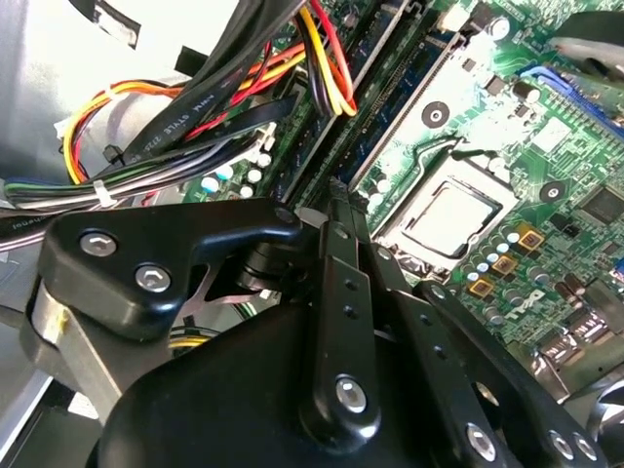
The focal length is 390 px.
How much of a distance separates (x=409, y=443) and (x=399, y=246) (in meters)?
0.137

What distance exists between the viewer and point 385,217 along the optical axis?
0.191m

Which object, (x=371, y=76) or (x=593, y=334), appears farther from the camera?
(x=593, y=334)

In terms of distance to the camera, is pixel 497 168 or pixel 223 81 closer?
pixel 223 81

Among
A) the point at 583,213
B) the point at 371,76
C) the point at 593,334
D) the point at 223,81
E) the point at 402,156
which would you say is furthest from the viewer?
the point at 593,334

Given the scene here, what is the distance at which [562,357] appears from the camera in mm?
241

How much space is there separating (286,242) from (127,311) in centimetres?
5.2

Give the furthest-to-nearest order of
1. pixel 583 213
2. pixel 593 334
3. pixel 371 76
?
1. pixel 593 334
2. pixel 583 213
3. pixel 371 76

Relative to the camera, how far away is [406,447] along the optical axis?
2.59 inches

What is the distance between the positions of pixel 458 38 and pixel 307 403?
13.7cm

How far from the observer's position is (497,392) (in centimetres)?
9.4

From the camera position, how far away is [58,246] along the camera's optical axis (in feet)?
0.219

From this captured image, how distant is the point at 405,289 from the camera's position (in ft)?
0.364

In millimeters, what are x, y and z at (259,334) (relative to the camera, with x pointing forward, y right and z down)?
(75, -10, 20)

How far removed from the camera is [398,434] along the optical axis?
6.7 centimetres

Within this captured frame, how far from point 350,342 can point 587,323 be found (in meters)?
0.226

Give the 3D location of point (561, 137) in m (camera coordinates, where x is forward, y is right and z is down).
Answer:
(0.172, 0.112, -0.042)

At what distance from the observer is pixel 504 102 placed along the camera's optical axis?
163 mm

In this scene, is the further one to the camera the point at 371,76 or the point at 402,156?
the point at 402,156

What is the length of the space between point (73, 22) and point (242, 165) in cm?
9.1

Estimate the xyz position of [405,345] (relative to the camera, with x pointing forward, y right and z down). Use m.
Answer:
(0.086, 0.021, 0.025)

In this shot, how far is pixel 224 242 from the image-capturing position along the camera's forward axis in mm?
94

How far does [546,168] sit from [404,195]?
0.068 metres
